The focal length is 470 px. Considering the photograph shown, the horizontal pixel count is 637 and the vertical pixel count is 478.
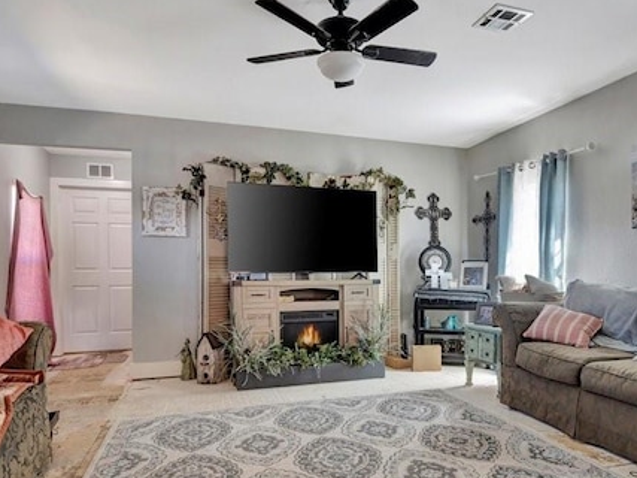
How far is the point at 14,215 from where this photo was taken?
5.05 m

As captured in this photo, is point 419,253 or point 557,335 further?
point 419,253

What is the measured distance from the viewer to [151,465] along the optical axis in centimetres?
245

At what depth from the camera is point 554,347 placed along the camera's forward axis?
2910 millimetres

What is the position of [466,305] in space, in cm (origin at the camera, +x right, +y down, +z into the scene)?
(154, 69, 477)

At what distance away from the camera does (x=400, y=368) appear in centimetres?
471

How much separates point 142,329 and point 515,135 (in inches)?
161

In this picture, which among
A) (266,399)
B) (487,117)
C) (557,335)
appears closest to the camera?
(557,335)

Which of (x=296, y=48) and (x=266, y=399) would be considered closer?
(x=296, y=48)

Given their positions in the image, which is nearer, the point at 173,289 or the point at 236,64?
the point at 236,64

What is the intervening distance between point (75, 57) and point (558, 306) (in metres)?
3.71

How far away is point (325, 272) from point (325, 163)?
4.06 feet

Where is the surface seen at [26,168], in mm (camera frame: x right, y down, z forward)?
(-2967, -716, 5256)

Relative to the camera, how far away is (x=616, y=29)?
270cm

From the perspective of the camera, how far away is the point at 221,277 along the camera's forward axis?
466 centimetres

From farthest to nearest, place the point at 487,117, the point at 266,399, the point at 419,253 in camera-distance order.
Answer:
1. the point at 419,253
2. the point at 487,117
3. the point at 266,399

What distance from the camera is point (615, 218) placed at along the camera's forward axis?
340cm

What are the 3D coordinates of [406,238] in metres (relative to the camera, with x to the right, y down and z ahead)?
(1.02, 0.00, 5.35)

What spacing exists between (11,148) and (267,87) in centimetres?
273

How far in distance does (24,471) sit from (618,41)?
3.93m

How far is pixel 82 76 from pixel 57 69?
17cm

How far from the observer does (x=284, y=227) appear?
4504 millimetres

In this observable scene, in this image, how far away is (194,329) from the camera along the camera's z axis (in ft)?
15.4
